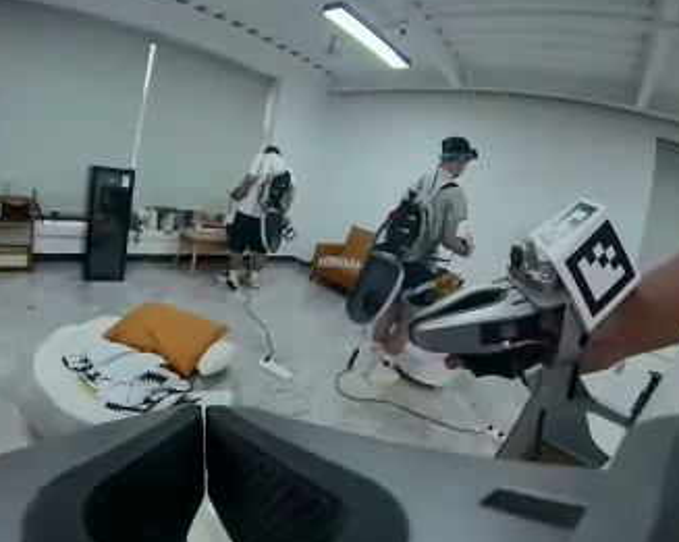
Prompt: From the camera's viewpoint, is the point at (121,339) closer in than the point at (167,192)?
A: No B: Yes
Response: B

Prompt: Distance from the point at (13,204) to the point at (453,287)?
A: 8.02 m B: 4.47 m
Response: B

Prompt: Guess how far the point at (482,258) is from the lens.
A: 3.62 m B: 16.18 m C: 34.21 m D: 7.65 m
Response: A

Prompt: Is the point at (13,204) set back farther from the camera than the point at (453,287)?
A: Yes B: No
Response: B

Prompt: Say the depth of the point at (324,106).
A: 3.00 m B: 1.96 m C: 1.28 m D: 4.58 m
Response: D

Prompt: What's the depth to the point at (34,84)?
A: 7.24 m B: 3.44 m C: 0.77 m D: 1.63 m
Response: D

